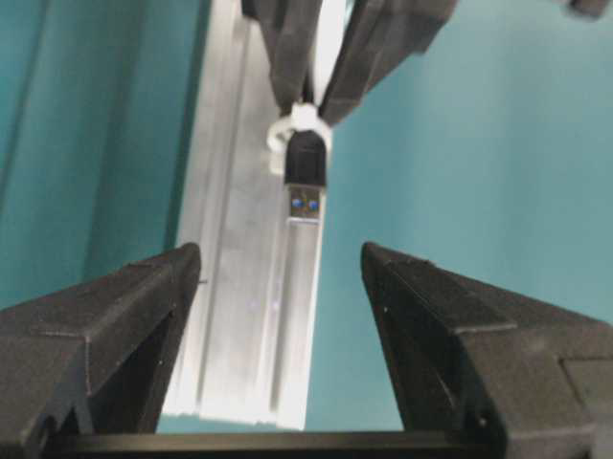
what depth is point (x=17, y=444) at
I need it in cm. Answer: 6.5 cm or so.
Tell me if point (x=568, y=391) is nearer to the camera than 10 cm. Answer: yes
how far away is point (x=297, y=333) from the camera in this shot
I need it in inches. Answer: Its depth is about 10.0 in.
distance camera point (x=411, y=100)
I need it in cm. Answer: Somewhere near 29.4 cm.
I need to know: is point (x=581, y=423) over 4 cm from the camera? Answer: yes
